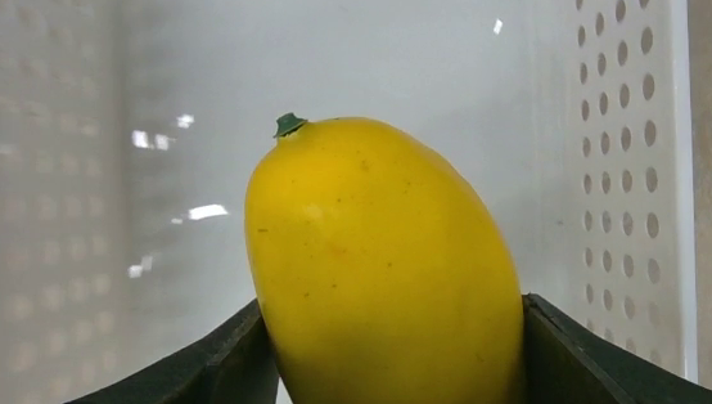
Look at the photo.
Query: Which sits in front relative to the camera, the white basket at [626, 97] or the yellow fruit at [369, 225]? Answer in a sentence.
Result: It looks like the yellow fruit is nearer.
Query: How far is the spot at pixel [458, 128] from me, looking through this camera? A rough figure will do. Tell me briefly.
Result: 9 in from the camera.
Query: Need depth of the spot at pixel [411, 268] from the camera. A rough figure will do. Answer in a sentence.
Result: It's 4 in away.
Query: For the spot at pixel [255, 13] and the spot at pixel [306, 160], which is farther from the camera? Answer in a sentence.
Result: The spot at pixel [255, 13] is the farther one.
Query: The spot at pixel [354, 230] vs the spot at pixel [222, 76], which is nearer the lens? Tell me briefly.
Result: Looks like the spot at pixel [354, 230].
Query: What's the distance to the spot at pixel [683, 192] from the camera position? A rough figure will do. Tell me briefly.
Result: Looks like 6 in.
